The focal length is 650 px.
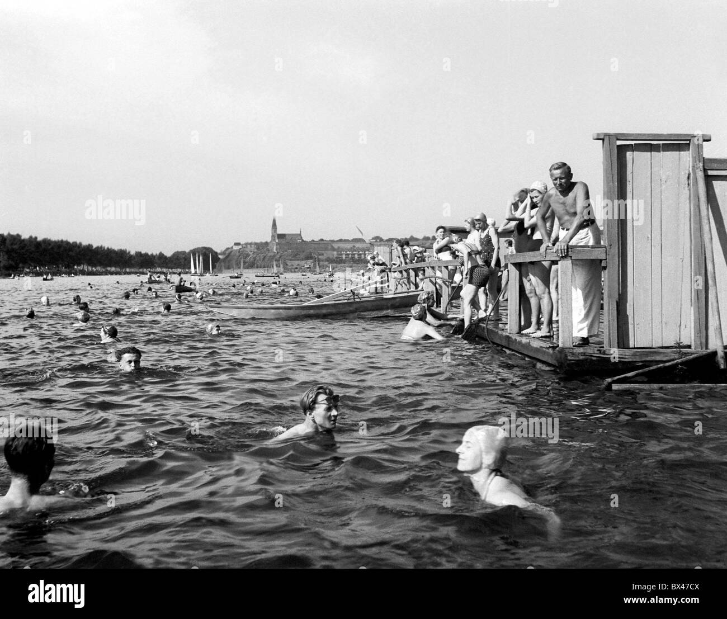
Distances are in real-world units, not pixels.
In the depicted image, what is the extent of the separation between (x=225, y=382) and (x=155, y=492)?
5.60 m

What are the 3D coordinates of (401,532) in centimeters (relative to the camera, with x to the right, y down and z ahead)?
(28, 162, 470)

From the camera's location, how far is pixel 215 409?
9.11 m

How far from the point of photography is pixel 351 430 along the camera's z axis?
25.4 ft

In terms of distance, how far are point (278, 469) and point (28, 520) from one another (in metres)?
2.19

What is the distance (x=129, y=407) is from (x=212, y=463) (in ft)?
11.1

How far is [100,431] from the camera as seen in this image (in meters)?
7.95

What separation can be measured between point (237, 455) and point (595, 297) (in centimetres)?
612

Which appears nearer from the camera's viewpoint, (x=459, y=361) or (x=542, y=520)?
(x=542, y=520)

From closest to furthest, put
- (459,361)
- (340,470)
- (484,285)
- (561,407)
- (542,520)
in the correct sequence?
(542,520) → (340,470) → (561,407) → (459,361) → (484,285)

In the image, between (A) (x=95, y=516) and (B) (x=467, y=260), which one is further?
(B) (x=467, y=260)

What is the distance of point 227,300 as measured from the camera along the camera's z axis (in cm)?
3988

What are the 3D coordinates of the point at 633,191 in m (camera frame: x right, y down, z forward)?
(4.01, -1.75, 9.63)

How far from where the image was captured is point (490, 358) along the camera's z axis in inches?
513

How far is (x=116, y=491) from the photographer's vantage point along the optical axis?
5758 millimetres

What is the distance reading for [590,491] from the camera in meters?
5.45

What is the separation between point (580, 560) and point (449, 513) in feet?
3.70

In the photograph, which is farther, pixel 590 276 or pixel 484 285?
pixel 484 285

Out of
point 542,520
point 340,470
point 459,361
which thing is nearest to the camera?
point 542,520

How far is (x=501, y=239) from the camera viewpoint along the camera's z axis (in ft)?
56.2

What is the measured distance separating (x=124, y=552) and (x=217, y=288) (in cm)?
6450

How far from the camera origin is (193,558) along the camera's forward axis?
4.29 metres

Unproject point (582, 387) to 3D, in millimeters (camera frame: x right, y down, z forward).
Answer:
(3173, 1126, 9398)
